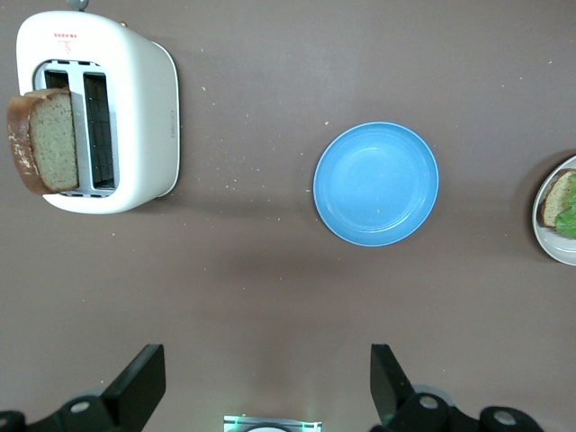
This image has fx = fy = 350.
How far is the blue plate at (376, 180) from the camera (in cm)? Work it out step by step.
Real span ≈ 19.8 cm
Edge pixels: (313, 184), (438, 184)
Apparent span = 438 - 313 = 125 px
Distance = focal length · real span / apparent span = 350 · 19.8 / 125 = 55.4 cm
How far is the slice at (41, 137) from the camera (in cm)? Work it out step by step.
Real span ≈ 10.1 cm
Edge pixels: (37, 91), (47, 193)
Apparent span = √((47 - 37)² + (193 - 91)²) = 102 px
Distance = focal length · real span / apparent span = 350 · 10.1 / 102 = 34.7 cm
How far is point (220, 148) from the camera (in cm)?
55.6
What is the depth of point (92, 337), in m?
0.644
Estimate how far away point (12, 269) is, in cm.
60.8
